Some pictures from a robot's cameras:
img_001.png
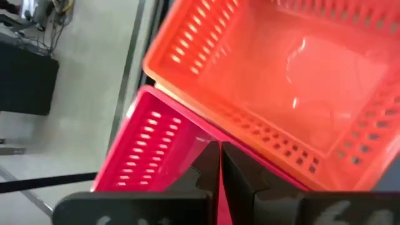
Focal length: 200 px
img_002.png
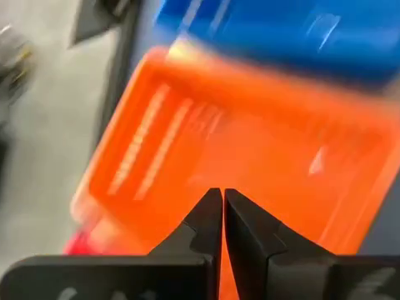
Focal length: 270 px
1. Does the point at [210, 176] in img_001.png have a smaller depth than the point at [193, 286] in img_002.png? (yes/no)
No
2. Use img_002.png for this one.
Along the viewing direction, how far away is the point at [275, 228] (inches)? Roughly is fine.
3
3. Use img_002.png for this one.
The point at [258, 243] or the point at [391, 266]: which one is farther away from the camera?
point at [258, 243]
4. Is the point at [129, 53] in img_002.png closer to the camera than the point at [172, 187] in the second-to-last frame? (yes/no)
No
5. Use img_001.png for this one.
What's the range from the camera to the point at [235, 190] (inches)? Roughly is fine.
3
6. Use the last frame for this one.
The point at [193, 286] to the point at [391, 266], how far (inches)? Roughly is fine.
1
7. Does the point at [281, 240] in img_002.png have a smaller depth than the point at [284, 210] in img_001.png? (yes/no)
No
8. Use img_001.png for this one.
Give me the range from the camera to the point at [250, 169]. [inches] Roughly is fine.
3
